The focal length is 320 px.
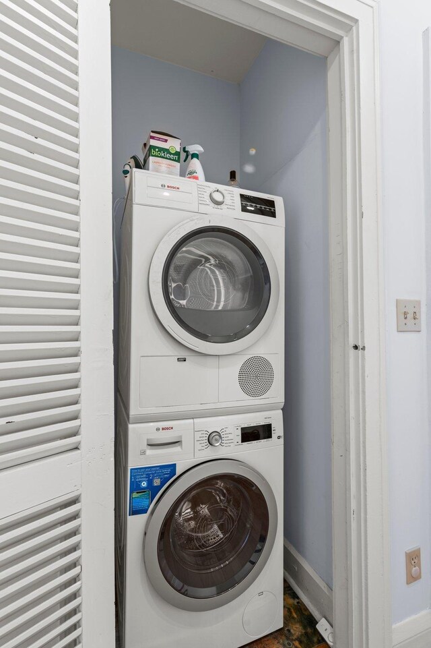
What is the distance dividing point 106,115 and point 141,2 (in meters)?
1.42

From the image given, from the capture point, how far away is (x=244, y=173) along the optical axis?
2090 millimetres

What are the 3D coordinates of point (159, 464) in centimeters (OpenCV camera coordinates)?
(-19, 47, 109)

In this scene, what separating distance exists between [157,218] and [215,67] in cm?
151

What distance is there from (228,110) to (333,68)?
1145mm

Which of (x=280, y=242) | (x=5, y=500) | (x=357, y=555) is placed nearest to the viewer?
(x=5, y=500)

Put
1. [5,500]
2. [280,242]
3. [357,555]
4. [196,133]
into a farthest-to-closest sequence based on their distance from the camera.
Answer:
[196,133] > [280,242] > [357,555] > [5,500]

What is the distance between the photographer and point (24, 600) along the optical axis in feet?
1.93

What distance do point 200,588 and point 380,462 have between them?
0.75 metres

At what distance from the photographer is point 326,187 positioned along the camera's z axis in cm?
128

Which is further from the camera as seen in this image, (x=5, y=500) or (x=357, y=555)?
(x=357, y=555)

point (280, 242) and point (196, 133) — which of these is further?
point (196, 133)

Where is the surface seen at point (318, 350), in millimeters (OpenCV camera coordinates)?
(433, 110, 1357)

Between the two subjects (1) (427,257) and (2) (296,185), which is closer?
(1) (427,257)

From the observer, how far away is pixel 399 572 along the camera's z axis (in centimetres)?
110

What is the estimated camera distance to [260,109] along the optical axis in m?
1.87

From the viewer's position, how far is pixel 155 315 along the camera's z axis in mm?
1115

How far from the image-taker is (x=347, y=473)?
1.07 meters

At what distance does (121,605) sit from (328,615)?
0.77 metres

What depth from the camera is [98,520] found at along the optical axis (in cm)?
70

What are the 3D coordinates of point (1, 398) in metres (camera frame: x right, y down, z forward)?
(-0.39, 0.14, 0.60)

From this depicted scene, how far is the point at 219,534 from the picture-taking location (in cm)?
120

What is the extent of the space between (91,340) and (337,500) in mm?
990
